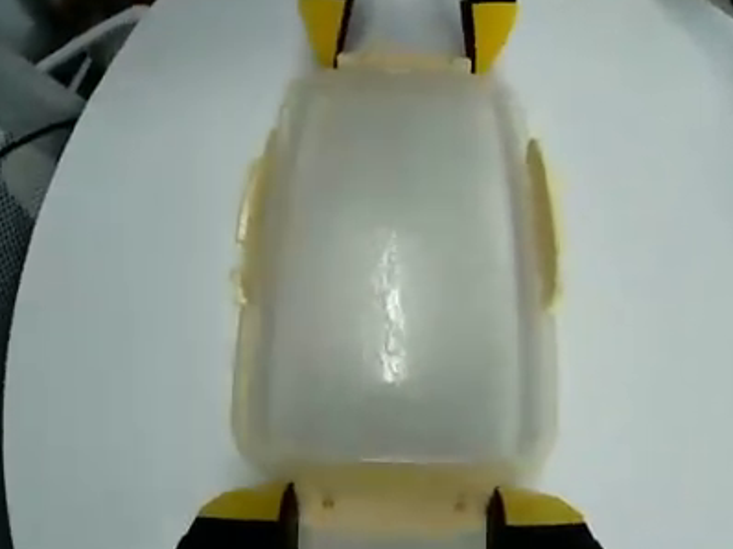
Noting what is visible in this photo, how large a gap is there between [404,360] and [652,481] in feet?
0.375

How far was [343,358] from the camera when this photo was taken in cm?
13.3

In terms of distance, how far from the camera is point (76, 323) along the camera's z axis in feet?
0.465

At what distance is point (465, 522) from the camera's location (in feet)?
0.343

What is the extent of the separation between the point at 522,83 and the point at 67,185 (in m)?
0.253

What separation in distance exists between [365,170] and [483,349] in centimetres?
8.6

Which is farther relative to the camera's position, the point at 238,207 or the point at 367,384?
the point at 238,207

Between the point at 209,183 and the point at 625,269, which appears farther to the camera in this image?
the point at 209,183

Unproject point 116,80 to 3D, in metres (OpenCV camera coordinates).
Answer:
(-0.168, -0.136, 0.201)

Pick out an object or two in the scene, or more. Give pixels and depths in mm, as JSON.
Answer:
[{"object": "yellow strip", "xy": [396, 502], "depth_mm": 107}]

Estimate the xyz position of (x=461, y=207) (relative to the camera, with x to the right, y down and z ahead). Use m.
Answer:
(0.038, -0.027, 0.152)

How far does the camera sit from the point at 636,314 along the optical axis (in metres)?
0.131

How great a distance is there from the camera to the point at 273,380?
0.427 feet

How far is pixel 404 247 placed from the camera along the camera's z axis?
5.77 inches

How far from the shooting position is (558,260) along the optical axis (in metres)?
0.139

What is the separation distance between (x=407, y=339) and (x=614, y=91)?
0.616 ft

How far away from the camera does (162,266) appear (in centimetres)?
14.8
